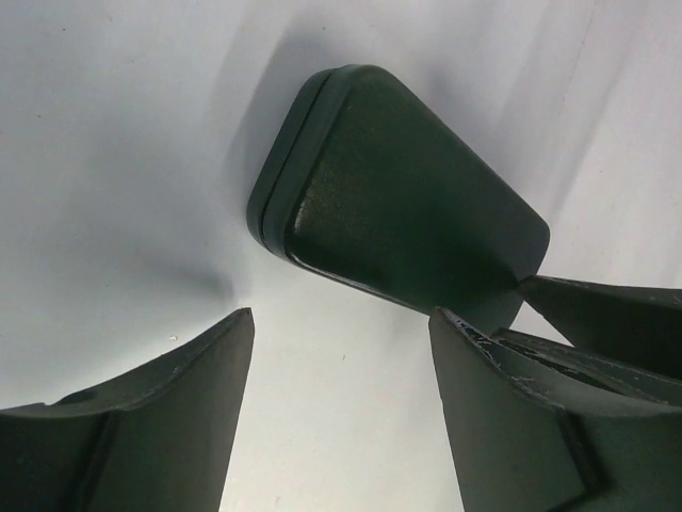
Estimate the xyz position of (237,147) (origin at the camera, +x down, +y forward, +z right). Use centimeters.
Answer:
(-3.7, 13.8, -3.6)

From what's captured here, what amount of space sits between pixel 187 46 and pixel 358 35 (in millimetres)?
63

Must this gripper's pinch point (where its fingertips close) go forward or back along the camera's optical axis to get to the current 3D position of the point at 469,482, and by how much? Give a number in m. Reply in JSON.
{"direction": "back", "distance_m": 0.044}

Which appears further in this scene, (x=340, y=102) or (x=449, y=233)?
(x=449, y=233)

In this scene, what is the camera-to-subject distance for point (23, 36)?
99 millimetres

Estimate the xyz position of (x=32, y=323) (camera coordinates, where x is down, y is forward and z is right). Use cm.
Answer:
(1.8, 11.8, -9.0)

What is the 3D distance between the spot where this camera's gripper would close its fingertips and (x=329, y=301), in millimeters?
34

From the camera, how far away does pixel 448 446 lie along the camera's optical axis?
0.958 feet

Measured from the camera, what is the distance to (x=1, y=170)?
10.4cm

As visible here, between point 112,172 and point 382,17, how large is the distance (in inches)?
4.35

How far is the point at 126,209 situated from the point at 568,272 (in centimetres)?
31.2

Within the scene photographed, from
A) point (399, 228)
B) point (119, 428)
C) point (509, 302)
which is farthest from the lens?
point (509, 302)

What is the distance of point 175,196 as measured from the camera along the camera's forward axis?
0.430 feet

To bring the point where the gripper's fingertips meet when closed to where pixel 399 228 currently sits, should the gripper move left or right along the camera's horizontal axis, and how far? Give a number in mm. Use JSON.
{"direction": "right", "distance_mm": 22}

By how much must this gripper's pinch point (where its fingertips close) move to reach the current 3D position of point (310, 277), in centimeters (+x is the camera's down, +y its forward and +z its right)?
(-1.0, 2.3, -1.2)

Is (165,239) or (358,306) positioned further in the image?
(358,306)

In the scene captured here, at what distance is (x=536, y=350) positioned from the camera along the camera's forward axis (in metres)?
0.168

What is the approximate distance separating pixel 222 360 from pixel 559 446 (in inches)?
3.29

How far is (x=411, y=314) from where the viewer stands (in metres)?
0.221

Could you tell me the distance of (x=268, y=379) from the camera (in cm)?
17.7

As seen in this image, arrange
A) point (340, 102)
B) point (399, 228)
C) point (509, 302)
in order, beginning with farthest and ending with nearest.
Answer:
1. point (509, 302)
2. point (399, 228)
3. point (340, 102)

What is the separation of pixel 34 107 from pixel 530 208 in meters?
0.200

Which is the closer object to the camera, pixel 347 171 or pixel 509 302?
pixel 347 171

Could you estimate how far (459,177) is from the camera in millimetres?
167

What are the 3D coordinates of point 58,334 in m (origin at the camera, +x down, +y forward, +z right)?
(0.022, 0.123, -0.085)

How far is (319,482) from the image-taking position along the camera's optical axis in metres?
0.219

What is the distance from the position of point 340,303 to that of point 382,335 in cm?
3.7
